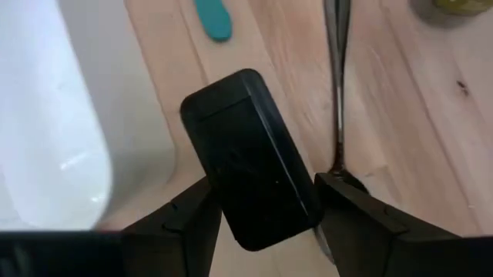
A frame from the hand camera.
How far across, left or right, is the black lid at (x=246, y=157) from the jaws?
I'd say 0.010 metres to the left.
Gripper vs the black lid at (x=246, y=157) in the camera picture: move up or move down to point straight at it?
It has to go up to point at the black lid at (x=246, y=157).
